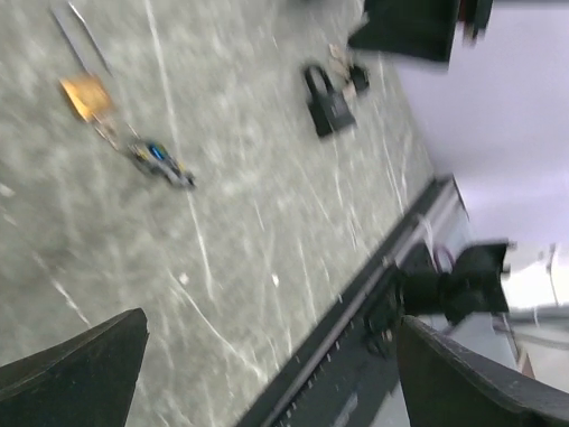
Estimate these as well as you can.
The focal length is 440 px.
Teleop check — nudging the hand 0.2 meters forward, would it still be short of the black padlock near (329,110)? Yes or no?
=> yes
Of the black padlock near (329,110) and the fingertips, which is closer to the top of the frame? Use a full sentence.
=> The black padlock near (329,110) is nearer the top of the frame than the fingertips.
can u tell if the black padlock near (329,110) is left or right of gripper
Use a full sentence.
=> In this image, the black padlock near (329,110) sits on the gripper's right.
